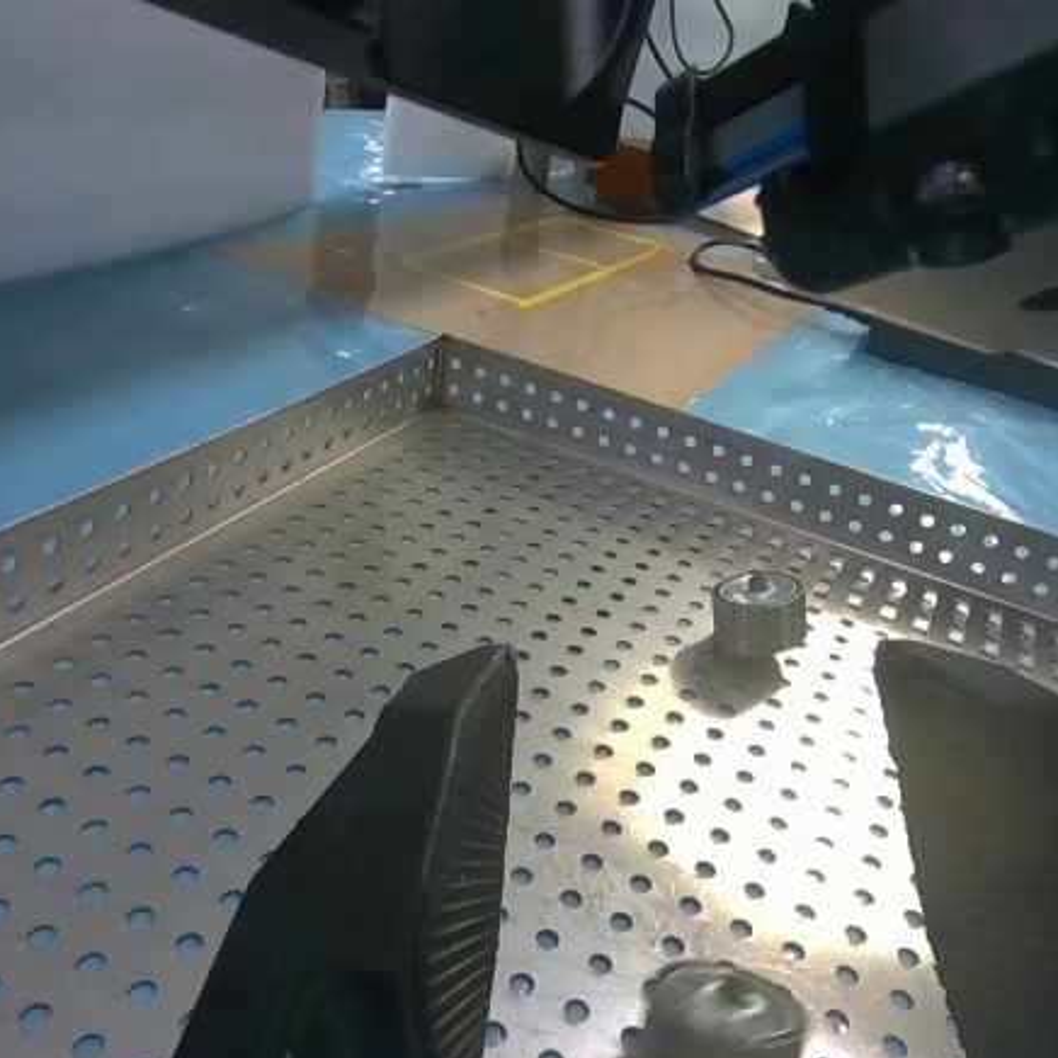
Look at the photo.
How much distance separates the camera from the small shiny ribbed metal roller @ (760, 605)? A rough figure will do. Answer in a sentence.
Answer:
The image puts the small shiny ribbed metal roller @ (760, 605) at a depth of 14 inches.
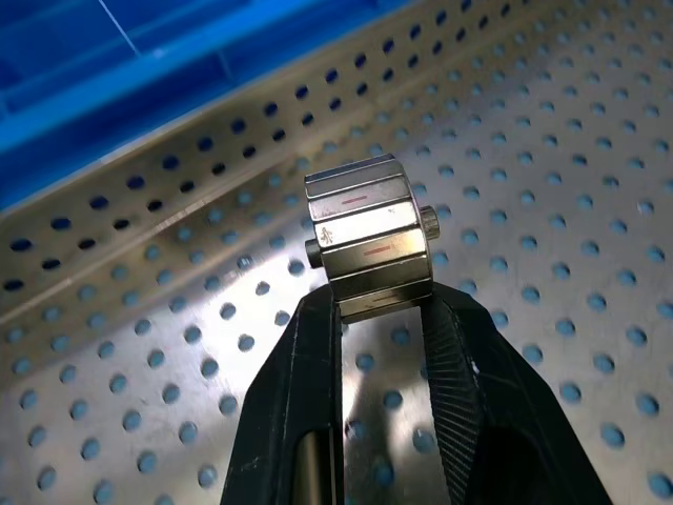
How much distance separates the camera from the small shiny ribbed metal roller @ (372, 228)? A rough figure will do. Answer in a sentence.
Answer:
The image puts the small shiny ribbed metal roller @ (372, 228) at a depth of 4 inches.
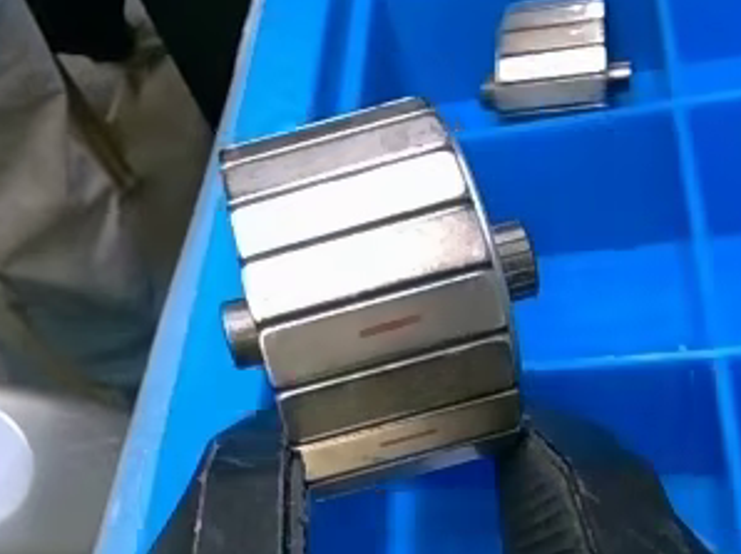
How much distance separates the camera from the small shiny ribbed metal roller @ (381, 279)? A rough figure will do. Answer in a sentence.
Answer:
The image puts the small shiny ribbed metal roller @ (381, 279) at a depth of 4 inches.
